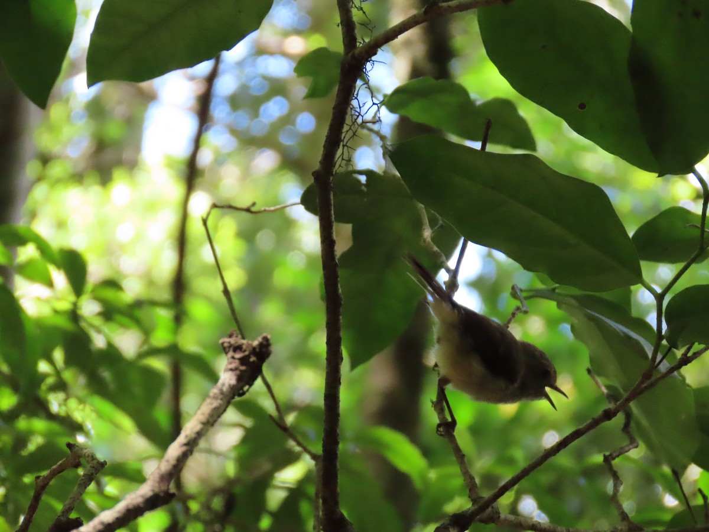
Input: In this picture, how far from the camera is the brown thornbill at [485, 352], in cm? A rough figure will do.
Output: 43 centimeters
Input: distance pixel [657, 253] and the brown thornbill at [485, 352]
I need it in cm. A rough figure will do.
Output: 11 centimeters
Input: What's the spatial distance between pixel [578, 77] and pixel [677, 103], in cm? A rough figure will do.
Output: 3 centimeters
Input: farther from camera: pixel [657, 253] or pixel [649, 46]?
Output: pixel [657, 253]
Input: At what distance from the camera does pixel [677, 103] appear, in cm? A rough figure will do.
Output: 30 centimeters
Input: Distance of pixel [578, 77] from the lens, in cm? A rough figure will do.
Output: 31 centimeters
